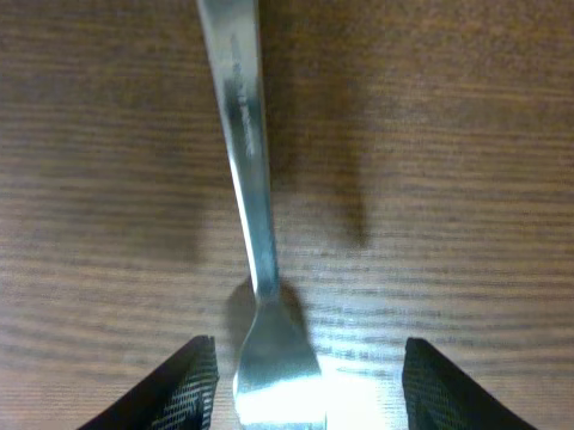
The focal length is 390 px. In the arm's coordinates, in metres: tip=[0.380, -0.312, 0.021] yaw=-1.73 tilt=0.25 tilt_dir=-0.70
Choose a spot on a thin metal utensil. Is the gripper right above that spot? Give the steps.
Thin metal utensil: pixel (280, 394)
Spot straight below the gripper: (293, 306)
Error right in the picture ≈ -0.005 m
Error up in the picture ≈ -0.022 m
Picture right, in the arm's axes = (cos(yaw), sin(yaw)) = (cos(-1.73), sin(-1.73)) = (-0.159, -0.987)
Picture up, in the arm's axes = (-sin(yaw), cos(yaw)) = (0.987, -0.159)
Move = error right · picture right + error up · picture up = -0.005 · (-0.159, -0.987) + (-0.022) · (0.987, -0.159) = (-0.021, 0.008) m
Target = tip + move = (0.380, -0.312) + (-0.021, 0.008) = (0.359, -0.304) m
Length of the move = √((-0.021)² + 0.008²) = 0.022 m
Lined up (within 0.02 m)? 0.022 ≥ 0.02, so no
